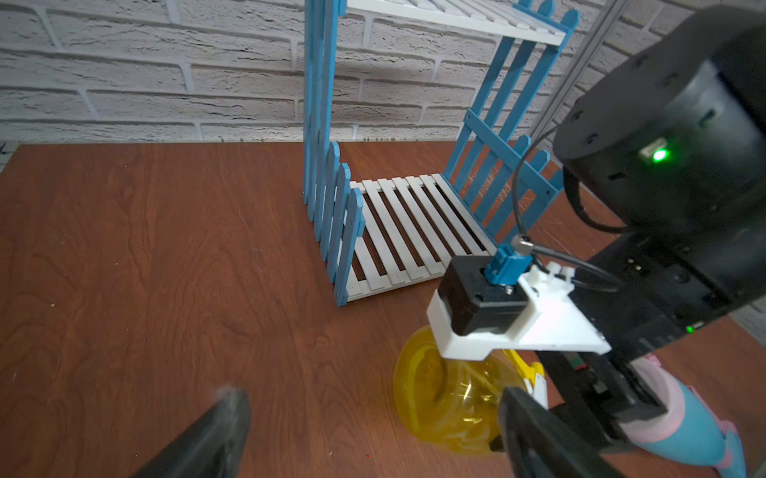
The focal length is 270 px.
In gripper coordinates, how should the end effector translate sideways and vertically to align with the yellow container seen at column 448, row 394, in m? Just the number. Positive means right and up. [0.051, -0.086]
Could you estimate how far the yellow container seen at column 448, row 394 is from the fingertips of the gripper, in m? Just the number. 0.118
